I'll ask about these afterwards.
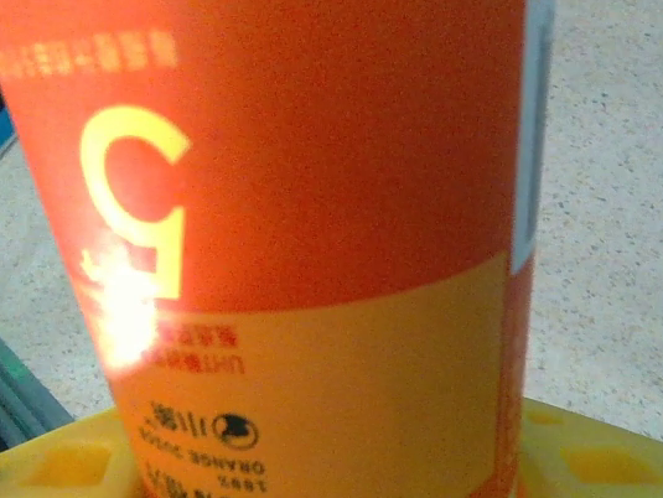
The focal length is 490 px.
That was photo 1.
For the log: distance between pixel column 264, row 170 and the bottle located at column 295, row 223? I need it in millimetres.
5 mm
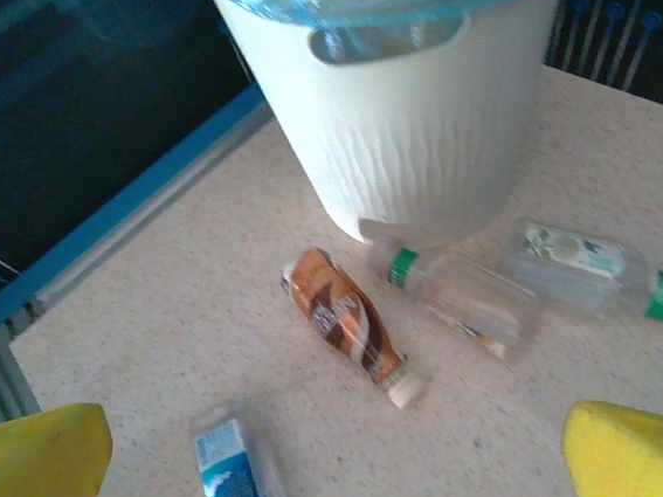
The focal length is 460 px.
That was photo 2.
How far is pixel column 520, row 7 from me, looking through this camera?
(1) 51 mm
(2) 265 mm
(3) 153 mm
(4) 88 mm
2
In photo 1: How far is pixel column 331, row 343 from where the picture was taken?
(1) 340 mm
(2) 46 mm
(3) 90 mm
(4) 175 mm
2
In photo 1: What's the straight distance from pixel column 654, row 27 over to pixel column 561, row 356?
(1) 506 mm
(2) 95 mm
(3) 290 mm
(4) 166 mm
3
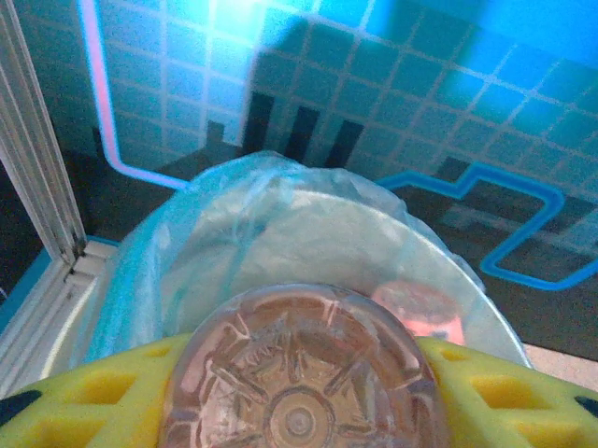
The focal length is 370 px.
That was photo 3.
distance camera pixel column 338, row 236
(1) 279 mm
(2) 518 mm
1
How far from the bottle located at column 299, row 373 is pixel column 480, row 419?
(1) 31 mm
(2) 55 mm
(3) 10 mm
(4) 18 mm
1
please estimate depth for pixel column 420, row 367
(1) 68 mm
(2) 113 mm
1
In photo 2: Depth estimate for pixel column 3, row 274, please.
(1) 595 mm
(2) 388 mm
1
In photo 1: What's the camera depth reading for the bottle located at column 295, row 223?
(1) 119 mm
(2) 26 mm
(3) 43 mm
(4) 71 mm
3
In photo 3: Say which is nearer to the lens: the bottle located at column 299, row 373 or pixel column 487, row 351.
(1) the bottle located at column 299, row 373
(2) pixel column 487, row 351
1
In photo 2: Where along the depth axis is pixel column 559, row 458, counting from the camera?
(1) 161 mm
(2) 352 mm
2
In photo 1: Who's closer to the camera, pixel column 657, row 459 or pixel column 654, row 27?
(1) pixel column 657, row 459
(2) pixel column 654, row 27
1
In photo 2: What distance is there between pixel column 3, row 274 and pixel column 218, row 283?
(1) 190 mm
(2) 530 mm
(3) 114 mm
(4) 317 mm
4
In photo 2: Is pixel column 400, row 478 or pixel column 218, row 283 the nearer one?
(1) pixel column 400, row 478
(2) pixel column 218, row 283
1
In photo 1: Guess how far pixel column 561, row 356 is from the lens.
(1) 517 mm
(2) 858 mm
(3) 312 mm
3
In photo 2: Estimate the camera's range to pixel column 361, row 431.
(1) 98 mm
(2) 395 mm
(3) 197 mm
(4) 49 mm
2
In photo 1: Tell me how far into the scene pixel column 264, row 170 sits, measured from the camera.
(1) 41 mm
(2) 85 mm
1
